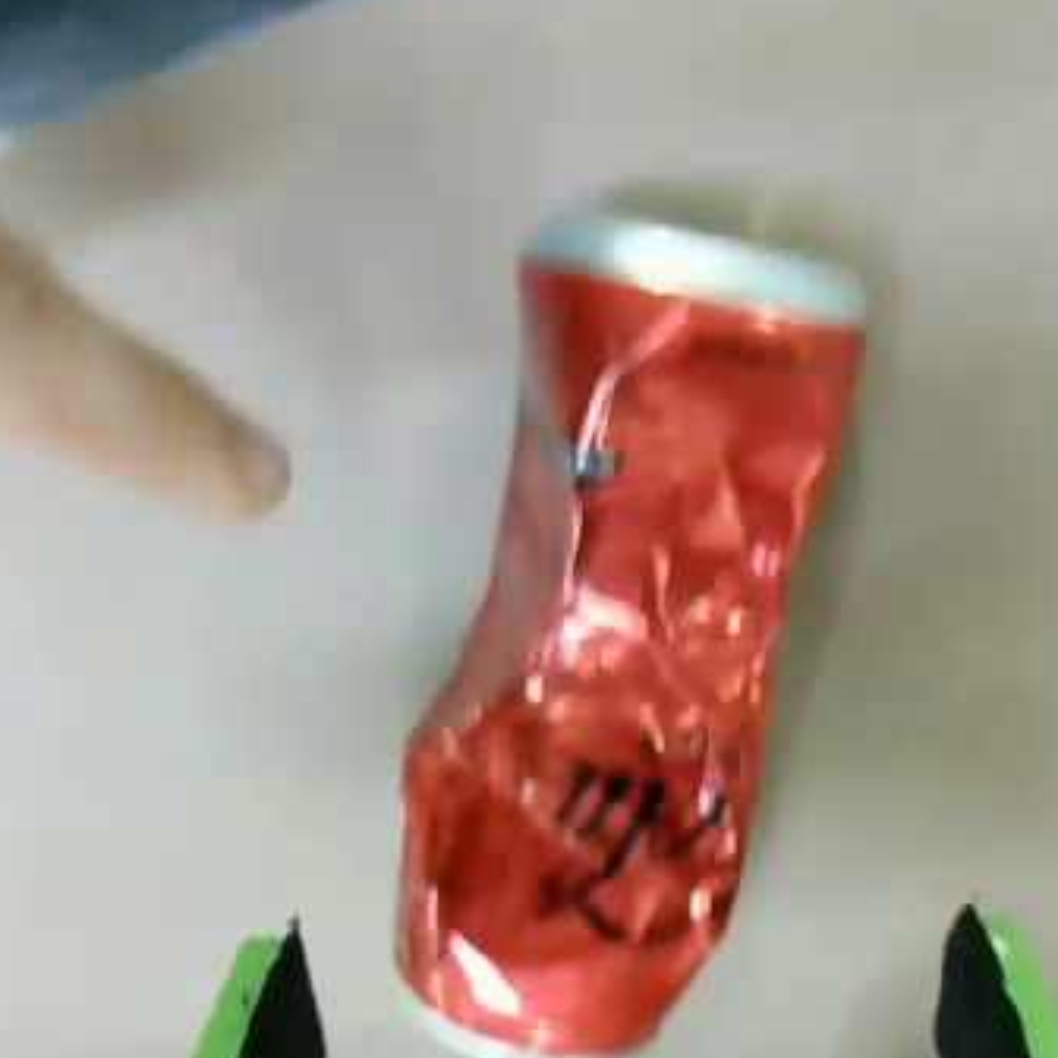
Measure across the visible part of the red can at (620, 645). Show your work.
Actual span ≈ 4.3 cm
Endpoints: (480, 612), (771, 681)
Span in pixels = √((771 − 480)² + (681 − 612)²) = 299 px
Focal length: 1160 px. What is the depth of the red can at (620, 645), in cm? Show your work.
Depth = focal length × actual span ÷ span in pixels = 1160 × 4.3 ÷ 299 = 16.7 cm
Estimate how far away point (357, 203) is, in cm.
19.2
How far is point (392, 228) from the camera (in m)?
0.192
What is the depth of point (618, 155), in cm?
17.9
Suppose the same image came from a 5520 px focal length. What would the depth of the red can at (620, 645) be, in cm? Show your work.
Depth = focal length × actual span ÷ span in pixels = 5520 × 4.3 ÷ 299 = 79.4 cm
